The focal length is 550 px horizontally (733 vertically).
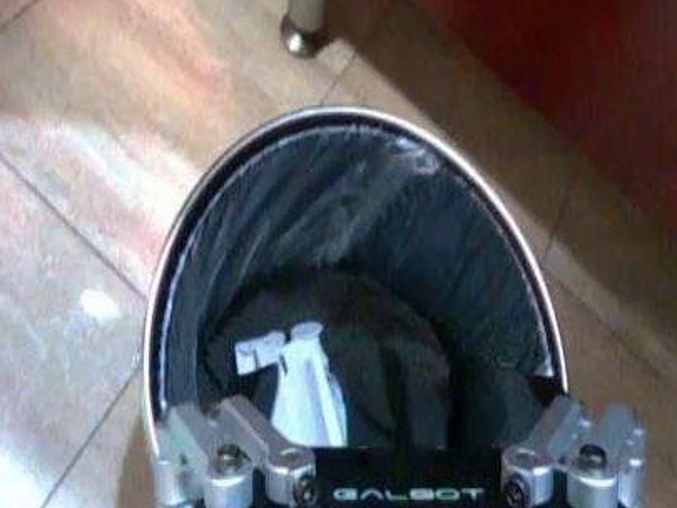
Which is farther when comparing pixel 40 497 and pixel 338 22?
pixel 338 22

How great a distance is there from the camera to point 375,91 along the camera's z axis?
0.69 meters

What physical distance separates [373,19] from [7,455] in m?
0.55

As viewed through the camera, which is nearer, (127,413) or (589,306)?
(127,413)

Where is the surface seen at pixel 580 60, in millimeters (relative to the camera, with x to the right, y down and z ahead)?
(195, -117, 424)

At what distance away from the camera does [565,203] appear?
70.0cm

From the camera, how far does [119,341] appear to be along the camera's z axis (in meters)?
0.53

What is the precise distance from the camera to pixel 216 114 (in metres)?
0.63

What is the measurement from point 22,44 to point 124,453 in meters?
0.35

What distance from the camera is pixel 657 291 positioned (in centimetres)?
69.1

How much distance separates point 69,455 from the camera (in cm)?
49.5

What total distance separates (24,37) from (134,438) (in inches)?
13.98

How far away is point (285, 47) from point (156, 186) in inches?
8.23

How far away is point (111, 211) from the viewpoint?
567mm

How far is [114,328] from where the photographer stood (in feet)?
1.75

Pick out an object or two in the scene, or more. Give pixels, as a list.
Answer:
- white scrap (296, 386)

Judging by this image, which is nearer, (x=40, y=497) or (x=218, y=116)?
(x=40, y=497)

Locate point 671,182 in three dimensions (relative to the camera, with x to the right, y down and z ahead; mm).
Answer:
(276, -44, 437)
